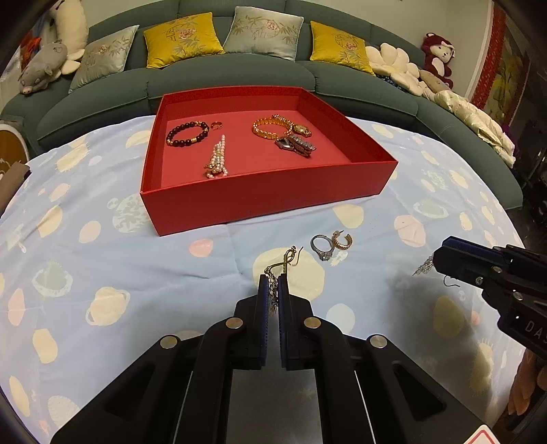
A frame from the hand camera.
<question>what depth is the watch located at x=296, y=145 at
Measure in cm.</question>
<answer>25.0</answer>
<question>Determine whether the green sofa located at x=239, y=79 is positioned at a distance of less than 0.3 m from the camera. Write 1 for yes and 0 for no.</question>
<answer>0</answer>
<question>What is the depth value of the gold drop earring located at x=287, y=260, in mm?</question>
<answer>161</answer>
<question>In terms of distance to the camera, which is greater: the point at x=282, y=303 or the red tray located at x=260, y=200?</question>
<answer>red tray located at x=260, y=200</answer>
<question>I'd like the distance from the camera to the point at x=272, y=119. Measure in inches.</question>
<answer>11.8</answer>
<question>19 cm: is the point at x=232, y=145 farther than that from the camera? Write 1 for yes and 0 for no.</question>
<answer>1</answer>
